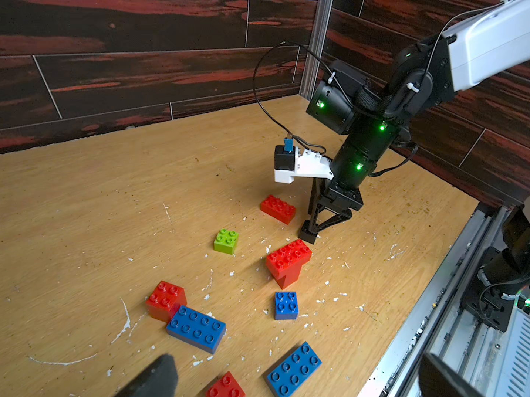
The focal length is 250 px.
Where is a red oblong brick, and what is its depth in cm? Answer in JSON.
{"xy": [277, 208], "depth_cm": 47.4}
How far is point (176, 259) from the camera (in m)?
0.385
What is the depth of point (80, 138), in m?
0.530
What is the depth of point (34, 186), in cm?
42.4
